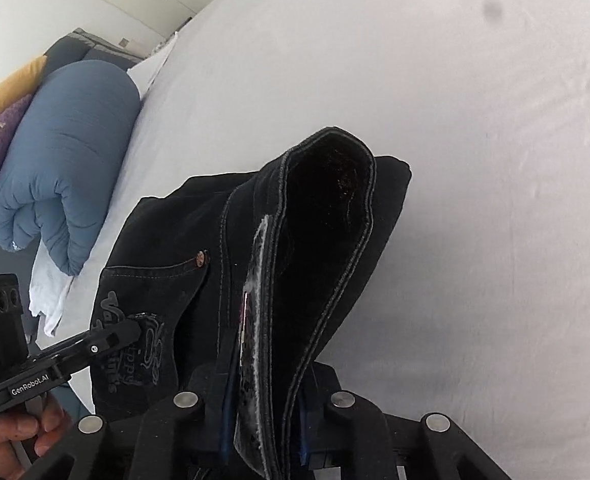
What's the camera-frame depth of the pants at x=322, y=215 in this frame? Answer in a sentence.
The distance between the lens and the pants at x=322, y=215 is 11.6cm.
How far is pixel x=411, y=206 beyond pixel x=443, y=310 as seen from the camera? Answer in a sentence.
The front-to-back separation from pixel x=443, y=310 back to pixel x=411, y=206 is 3.1cm.
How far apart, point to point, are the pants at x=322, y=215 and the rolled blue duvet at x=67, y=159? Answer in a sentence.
The pants at x=322, y=215 and the rolled blue duvet at x=67, y=159 sit about 82.8cm from each other.
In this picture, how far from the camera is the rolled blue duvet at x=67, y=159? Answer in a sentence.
The rolled blue duvet at x=67, y=159 appears at a camera distance of 64.4cm.
